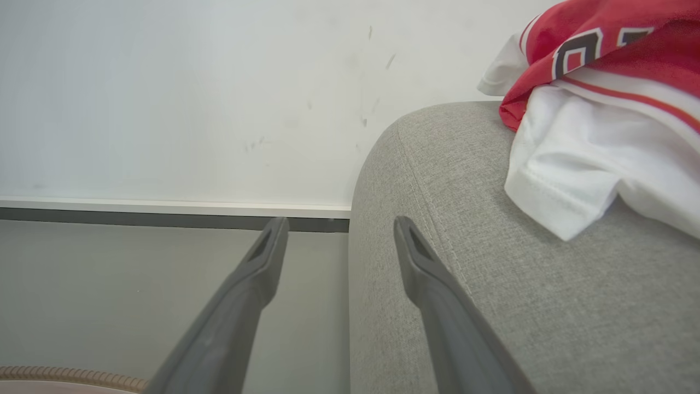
closer to viewer the red-and-white garment at [602, 136] vs pixel [104, 233] ... The red-and-white garment at [602, 136]
pixel [369, 113] depth value ... 17.0in
front-most of pixel [79, 154], pixel [581, 171] ... Pixel [581, 171]
closest between pixel [210, 311] and pixel [385, 214] ... Pixel [210, 311]
pixel [479, 107] distance from lens ... 9.7in
